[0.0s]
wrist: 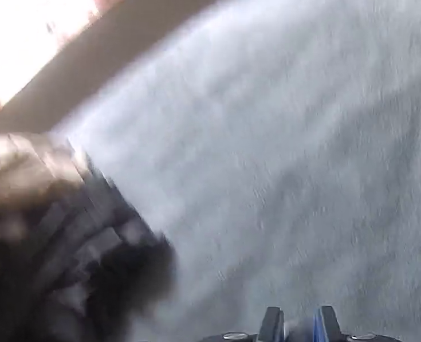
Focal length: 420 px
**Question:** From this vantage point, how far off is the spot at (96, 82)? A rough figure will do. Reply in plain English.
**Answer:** Around 168 centimeters.

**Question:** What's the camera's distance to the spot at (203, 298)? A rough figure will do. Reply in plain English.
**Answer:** 34 centimeters from the camera.

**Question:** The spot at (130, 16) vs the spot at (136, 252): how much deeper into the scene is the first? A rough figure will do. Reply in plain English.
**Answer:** About 115 centimeters further away.

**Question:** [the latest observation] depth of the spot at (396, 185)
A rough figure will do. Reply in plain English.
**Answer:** Close to 30 centimeters.

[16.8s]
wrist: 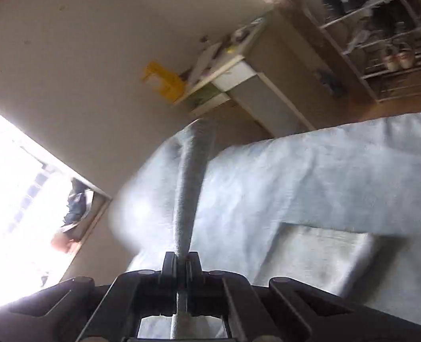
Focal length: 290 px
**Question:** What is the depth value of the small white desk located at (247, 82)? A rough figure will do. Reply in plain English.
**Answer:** It's 138 centimeters away.

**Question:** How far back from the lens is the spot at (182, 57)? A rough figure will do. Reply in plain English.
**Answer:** The camera is 192 centimeters from the spot at (182, 57).

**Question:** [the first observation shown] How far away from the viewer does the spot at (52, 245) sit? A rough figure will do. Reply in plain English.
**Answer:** The camera is 47 centimeters from the spot at (52, 245).

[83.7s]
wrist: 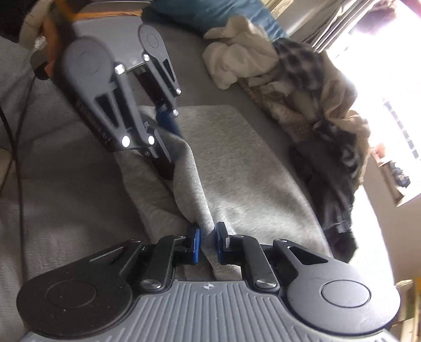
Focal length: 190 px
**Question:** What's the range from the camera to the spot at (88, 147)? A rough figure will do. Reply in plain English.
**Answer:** 19 centimeters or so.

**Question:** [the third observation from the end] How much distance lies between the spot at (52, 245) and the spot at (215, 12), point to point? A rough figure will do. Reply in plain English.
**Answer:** It's about 66 centimeters.

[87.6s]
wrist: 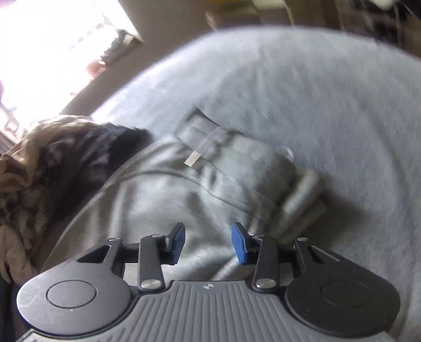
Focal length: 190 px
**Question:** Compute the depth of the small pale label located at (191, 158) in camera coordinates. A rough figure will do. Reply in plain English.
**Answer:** The depth is 23 centimeters.

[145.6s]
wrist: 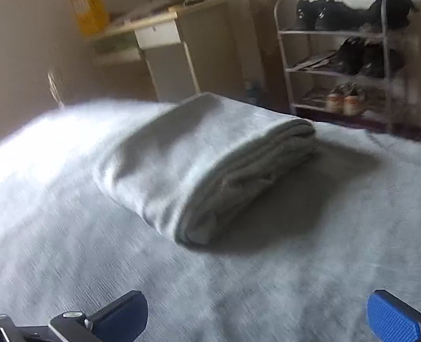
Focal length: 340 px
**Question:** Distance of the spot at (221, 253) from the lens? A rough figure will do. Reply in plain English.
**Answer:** The camera is 33 centimeters from the spot at (221, 253).

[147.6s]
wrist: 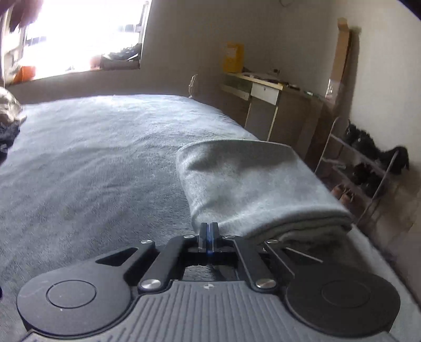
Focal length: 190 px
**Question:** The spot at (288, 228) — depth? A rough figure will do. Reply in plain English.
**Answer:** 19 centimeters.

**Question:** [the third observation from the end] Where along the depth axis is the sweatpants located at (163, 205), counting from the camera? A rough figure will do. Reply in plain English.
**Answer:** I'd say 22 centimeters.

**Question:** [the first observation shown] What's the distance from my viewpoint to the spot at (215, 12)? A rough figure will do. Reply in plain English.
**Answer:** Around 92 centimeters.

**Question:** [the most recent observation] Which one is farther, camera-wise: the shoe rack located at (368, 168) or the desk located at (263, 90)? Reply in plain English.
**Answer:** Farther: the desk

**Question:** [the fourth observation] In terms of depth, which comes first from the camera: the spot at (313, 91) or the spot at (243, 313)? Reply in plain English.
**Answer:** The spot at (243, 313) is closer to the camera.

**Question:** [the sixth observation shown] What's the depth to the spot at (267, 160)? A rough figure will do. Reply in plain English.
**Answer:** The camera is 33 centimeters from the spot at (267, 160).

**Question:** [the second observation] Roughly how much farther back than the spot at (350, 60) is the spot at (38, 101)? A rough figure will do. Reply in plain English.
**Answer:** I'd say 33 centimeters.

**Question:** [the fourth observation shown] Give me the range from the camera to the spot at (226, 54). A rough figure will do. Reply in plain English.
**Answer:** Somewhere near 50 centimeters.

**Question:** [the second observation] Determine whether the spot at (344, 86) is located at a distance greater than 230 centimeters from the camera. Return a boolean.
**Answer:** False

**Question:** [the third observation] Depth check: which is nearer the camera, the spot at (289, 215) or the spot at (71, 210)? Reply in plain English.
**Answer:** The spot at (71, 210) sits closer.

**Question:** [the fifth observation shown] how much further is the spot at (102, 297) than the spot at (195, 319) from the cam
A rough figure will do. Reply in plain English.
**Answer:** 5 centimeters.

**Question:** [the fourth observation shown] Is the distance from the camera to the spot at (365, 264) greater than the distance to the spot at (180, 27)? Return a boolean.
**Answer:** False

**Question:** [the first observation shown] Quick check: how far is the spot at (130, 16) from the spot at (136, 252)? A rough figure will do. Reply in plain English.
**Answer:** 136 centimeters

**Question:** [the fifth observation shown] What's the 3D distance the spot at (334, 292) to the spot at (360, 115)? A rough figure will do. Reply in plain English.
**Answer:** I'd say 111 centimeters.

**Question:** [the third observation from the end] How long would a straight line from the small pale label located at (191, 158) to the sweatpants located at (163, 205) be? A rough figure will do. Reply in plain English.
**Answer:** Looks like 6 centimeters.

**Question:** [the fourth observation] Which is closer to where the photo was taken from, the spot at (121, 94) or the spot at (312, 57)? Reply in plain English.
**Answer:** The spot at (312, 57), by the look of it.

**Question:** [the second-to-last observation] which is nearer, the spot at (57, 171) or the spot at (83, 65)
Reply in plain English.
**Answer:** That would be the spot at (57, 171).

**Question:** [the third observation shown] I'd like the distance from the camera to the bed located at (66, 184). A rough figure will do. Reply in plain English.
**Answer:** Estimated at 16 centimeters.

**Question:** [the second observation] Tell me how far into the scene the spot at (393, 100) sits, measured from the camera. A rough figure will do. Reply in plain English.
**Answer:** Around 121 centimeters.

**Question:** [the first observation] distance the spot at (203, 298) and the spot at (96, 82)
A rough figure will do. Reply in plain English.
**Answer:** Straight line: 149 centimeters.

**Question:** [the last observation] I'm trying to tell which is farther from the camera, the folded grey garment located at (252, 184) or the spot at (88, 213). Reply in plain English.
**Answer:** That would be the folded grey garment located at (252, 184).

